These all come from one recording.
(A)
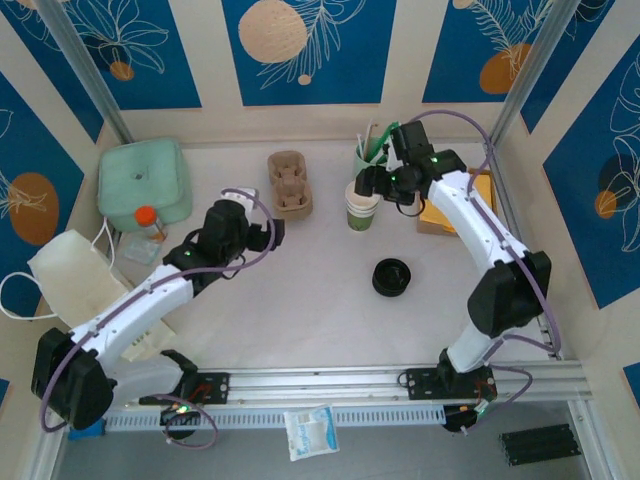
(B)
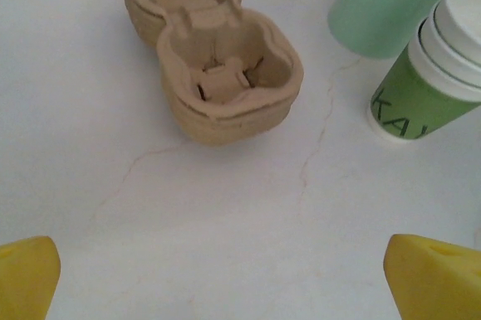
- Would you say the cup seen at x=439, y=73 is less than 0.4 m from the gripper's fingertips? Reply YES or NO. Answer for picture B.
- YES
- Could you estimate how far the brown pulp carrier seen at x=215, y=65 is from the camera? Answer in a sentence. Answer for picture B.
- The camera depth at the brown pulp carrier seen at x=215, y=65 is 0.30 m.
